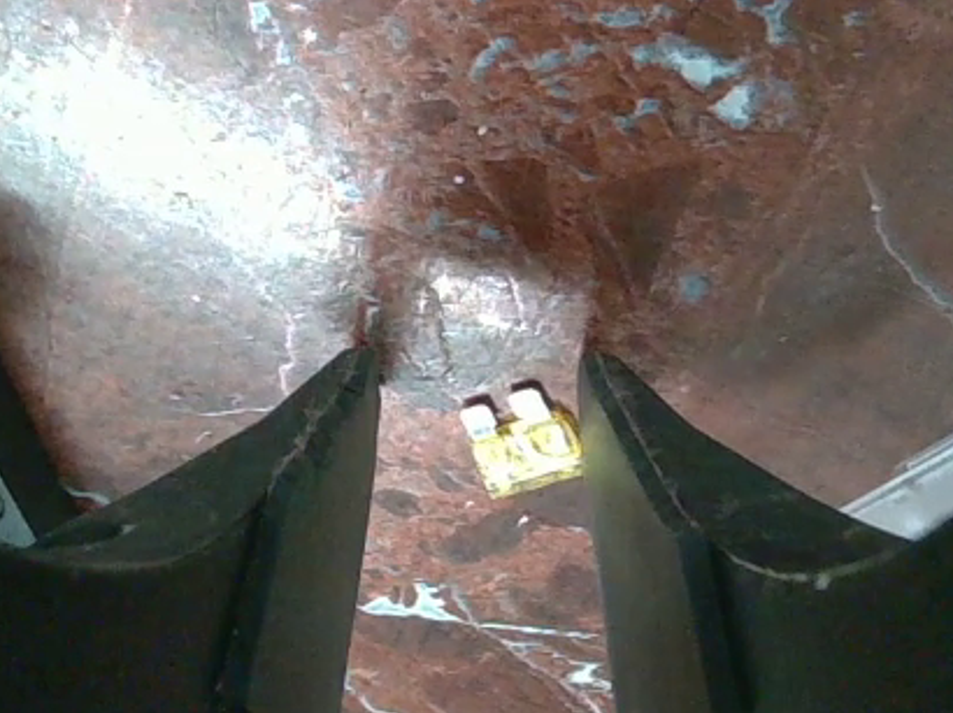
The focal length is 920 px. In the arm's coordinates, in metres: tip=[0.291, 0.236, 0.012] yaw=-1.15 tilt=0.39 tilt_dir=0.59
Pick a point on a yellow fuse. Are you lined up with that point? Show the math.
Yellow fuse: at (519, 451)
Spot straight below the gripper: (449, 360)
Gap right in the image ≈ 0.012 m
Gap up in the image ≈ -0.019 m
Image right, in the arm's axes = (cos(yaw), sin(yaw)) = (cos(-1.15), sin(-1.15)) = (0.408, -0.913)
Image up, in the arm's axes = (-sin(yaw), cos(yaw)) = (0.913, 0.408)
Move = gap right × image right + gap up × image up = 0.012 × (0.408, -0.913) + (-0.019) × (0.913, 0.408) = (-0.012, -0.019) m
Goal = tip + move = (0.291, 0.236) + (-0.012, -0.019) = (0.279, 0.217) m
Distance to move = √((-0.012)² + (-0.019)²) = 0.022 m
Lined up (within 0.02 m)? 0.022 ≥ 0.02, so no
